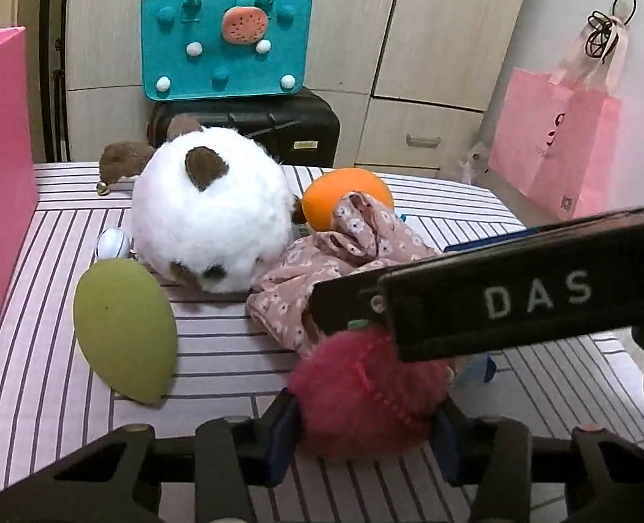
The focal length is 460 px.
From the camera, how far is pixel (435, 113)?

The depth at pixel (435, 113) is 112.0 centimeters.

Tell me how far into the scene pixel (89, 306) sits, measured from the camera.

Pixel (89, 306) sits 15.0 centimeters from the camera.

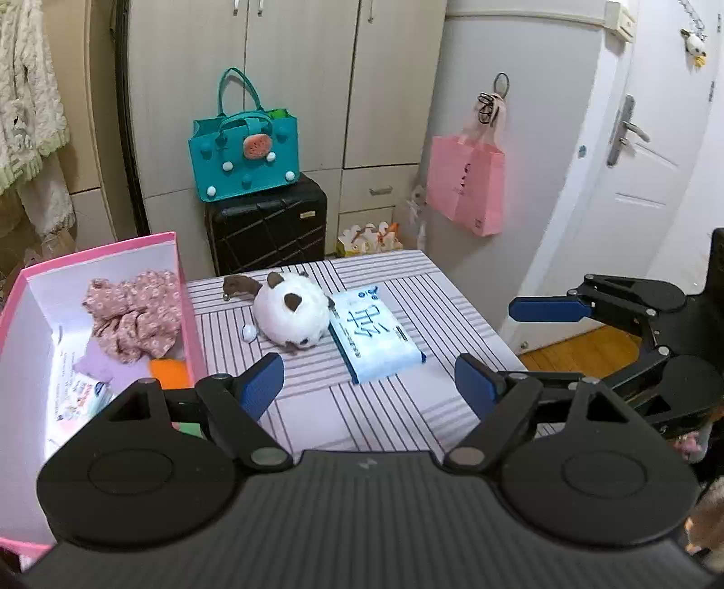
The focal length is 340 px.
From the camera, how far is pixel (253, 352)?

The depth at pixel (253, 352) is 34.1 centimeters.

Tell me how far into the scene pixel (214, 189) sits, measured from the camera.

Pixel (214, 189) sits 82.5 centimeters from the camera.

